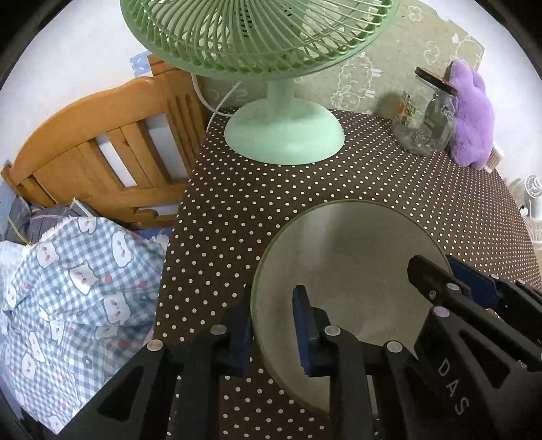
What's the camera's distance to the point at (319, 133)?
about 243 millimeters
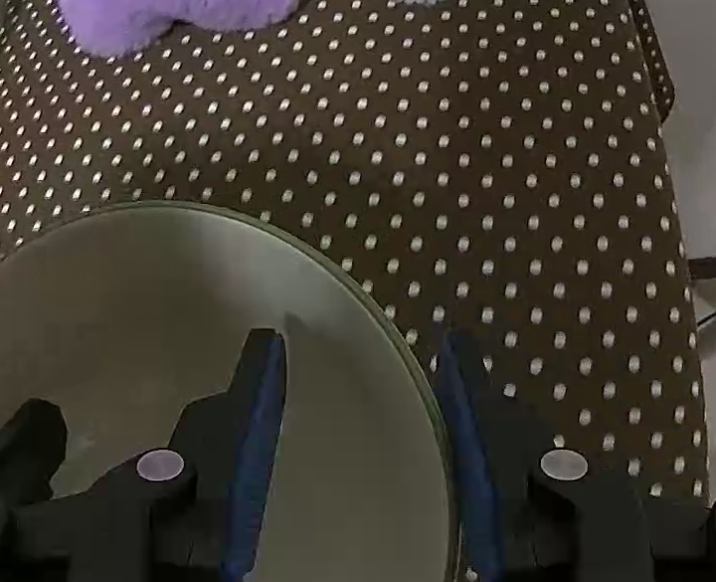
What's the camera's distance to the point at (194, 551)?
about 71 millimeters
